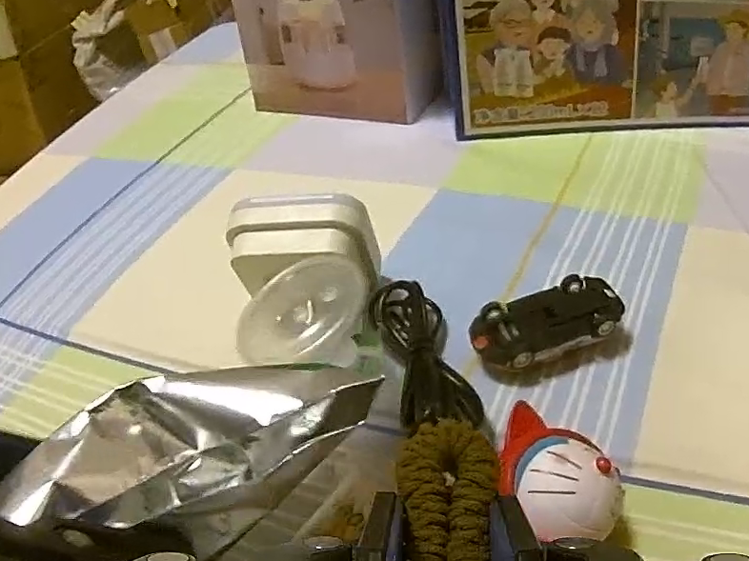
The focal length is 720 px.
Measuring in pixels up from the bottom edge of the photo, is the cat figurine located at [559, 475] at a greater height than the toy car located at [528, 330]?
Answer: no
Which way, left or right, should you tell someone standing behind the camera and facing the same way to turn so the cat figurine located at [559, 475] is straight ahead?
Answer: right
